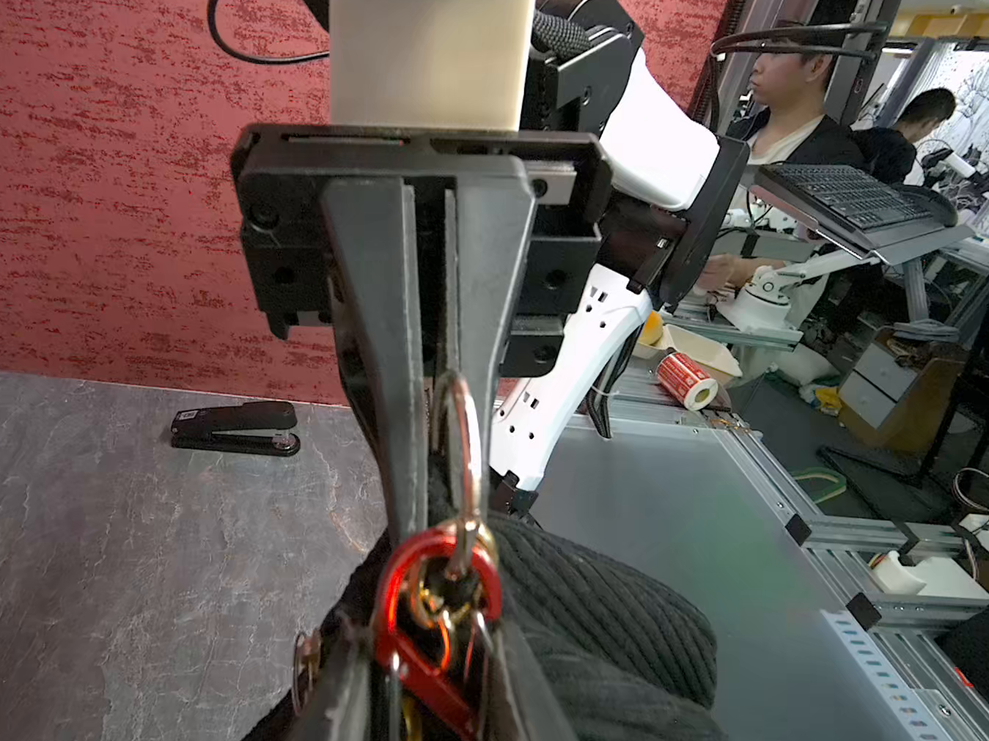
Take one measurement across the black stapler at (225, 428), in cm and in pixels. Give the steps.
Physical size ≈ 14.7 cm
Edges: (169, 428), (294, 428)
Size in the image = 294 - 169 = 125 px
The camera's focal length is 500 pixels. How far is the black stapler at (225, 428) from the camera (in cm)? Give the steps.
Depth = focal length × physical size / size in the image = 500 × 14.7 / 125 = 58.8 cm
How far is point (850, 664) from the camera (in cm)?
53.0
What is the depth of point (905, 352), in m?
2.33
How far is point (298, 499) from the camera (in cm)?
58.0
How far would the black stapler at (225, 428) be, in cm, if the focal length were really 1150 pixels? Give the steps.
Depth = focal length × physical size / size in the image = 1150 × 14.7 / 125 = 135.2 cm
